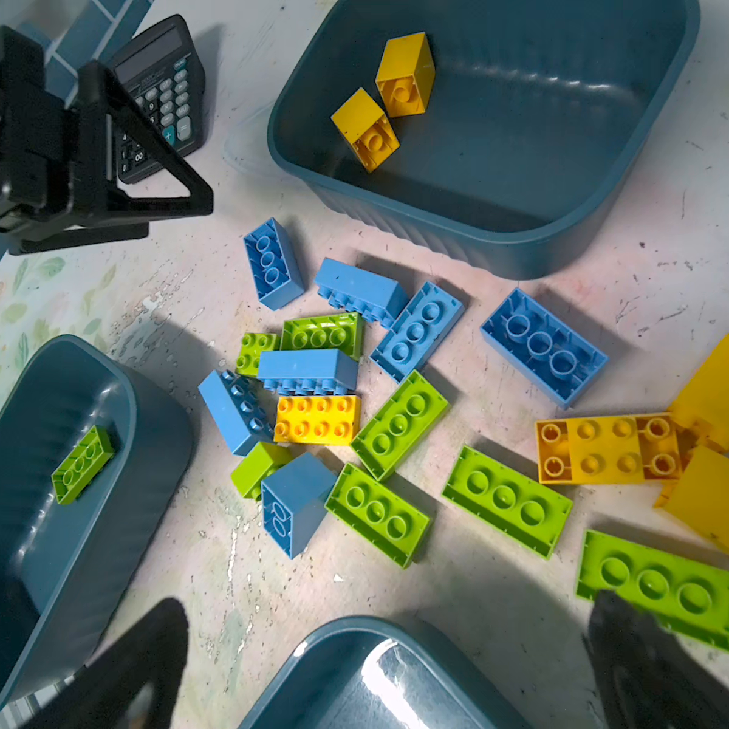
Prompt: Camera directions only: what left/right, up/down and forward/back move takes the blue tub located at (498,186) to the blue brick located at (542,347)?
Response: Right 0.4 in, down 4.3 in, back 2.0 in.

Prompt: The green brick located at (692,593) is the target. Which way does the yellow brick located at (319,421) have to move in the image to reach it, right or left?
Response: Right.

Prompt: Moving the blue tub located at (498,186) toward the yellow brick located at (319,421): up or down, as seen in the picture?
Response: Down.

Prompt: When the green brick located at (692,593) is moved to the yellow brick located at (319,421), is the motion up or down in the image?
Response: Up.

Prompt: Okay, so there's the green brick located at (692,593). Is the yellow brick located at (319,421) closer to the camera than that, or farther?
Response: Farther.

